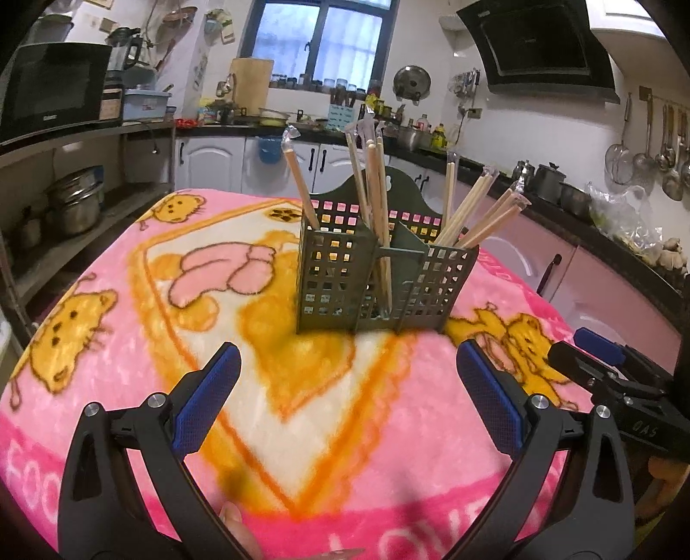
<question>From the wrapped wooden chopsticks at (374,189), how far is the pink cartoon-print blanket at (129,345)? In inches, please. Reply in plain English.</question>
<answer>The segment joining the wrapped wooden chopsticks at (374,189) and the pink cartoon-print blanket at (129,345) has a length of 10.4 inches.</answer>
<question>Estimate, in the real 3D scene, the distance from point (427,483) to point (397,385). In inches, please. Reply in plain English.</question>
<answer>The Euclidean distance from point (427,483) to point (397,385) measures 3.8 inches.</answer>
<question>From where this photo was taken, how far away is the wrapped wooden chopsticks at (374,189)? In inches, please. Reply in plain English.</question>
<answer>Judging by eye, the wrapped wooden chopsticks at (374,189) are 7.7 inches from the camera.</answer>
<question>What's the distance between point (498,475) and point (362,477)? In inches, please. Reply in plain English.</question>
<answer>Point (362,477) lies at a distance from point (498,475) of about 4.5 inches.</answer>
